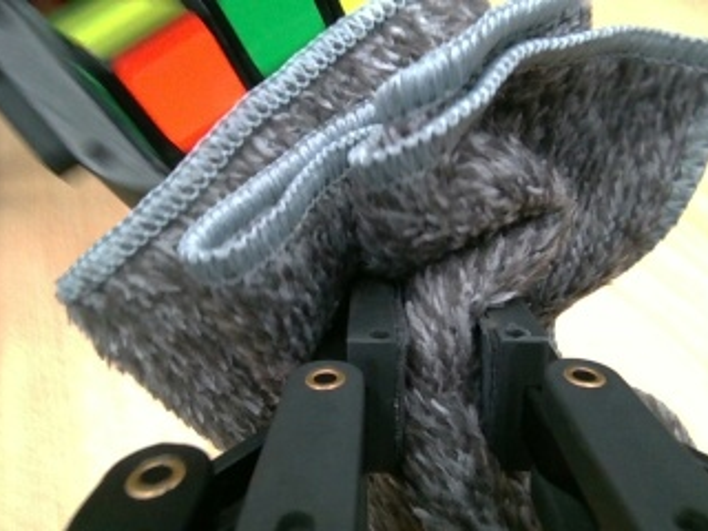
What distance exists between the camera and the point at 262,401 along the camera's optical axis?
8.9 cm

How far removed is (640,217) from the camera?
86mm

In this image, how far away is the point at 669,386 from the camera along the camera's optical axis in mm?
180

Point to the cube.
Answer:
(193, 56)

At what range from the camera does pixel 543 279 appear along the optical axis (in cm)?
8.8

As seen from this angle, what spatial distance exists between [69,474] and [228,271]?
0.137 meters

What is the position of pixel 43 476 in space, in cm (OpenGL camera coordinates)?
(-10.3, -7.1, -16.7)

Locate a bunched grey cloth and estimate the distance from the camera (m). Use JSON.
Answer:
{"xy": [448, 189], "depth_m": 0.077}

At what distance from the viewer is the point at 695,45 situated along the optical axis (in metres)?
0.071

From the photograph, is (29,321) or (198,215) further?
(29,321)

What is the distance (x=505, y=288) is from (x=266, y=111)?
0.050 meters

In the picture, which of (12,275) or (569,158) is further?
(12,275)

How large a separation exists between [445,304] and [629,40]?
0.052 m

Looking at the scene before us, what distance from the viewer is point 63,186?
0.845 ft

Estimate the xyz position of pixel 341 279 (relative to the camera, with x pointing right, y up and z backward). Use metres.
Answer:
(-0.002, -0.003, -0.088)

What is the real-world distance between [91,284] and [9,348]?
157 mm

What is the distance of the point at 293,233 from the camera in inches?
3.10

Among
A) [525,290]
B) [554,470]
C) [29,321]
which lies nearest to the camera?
[554,470]

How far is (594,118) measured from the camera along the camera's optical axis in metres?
0.081
